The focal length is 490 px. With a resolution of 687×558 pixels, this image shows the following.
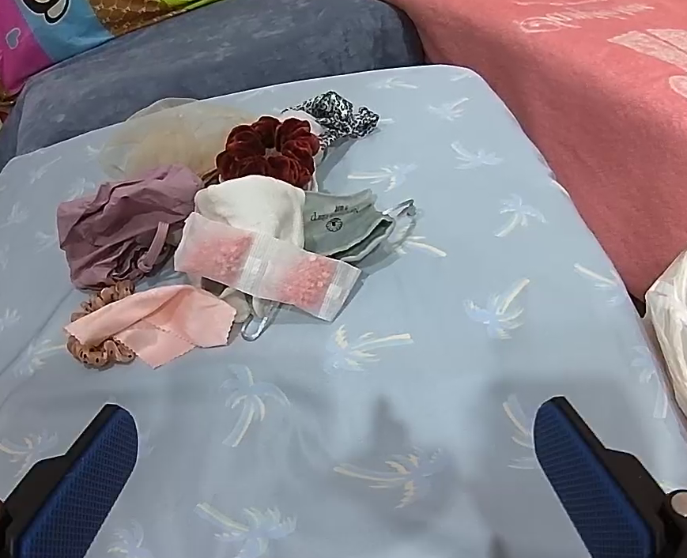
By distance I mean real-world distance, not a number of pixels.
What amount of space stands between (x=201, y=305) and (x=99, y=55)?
0.80m

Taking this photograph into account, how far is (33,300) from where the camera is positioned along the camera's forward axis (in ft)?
1.22

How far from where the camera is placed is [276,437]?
0.875 ft

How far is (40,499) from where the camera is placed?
69 mm

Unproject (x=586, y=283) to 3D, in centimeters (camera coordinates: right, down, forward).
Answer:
(17.0, 0.4, 30.9)

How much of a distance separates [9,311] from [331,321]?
0.985 feet

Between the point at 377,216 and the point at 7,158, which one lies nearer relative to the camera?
the point at 377,216

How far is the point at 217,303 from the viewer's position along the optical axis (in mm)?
315

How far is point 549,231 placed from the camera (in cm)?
34.6

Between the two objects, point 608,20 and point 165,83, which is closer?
point 608,20

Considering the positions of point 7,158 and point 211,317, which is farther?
point 7,158

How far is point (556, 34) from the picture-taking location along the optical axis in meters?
0.50

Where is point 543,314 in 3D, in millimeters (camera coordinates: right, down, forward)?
(130, 24, 298)

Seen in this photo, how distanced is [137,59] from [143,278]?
60.3 cm

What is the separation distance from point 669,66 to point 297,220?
17.95 inches

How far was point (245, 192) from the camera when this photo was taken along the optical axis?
30.6cm

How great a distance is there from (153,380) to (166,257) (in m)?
0.12

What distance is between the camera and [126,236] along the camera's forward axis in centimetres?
34.3

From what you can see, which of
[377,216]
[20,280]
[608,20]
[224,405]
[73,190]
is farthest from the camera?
[608,20]

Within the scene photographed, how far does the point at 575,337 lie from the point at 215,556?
24.8 centimetres

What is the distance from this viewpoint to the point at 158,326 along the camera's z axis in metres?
0.32

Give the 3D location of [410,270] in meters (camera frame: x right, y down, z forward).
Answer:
(0.047, -0.006, 0.339)

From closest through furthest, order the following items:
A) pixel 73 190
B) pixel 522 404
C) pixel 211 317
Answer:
pixel 522 404, pixel 211 317, pixel 73 190
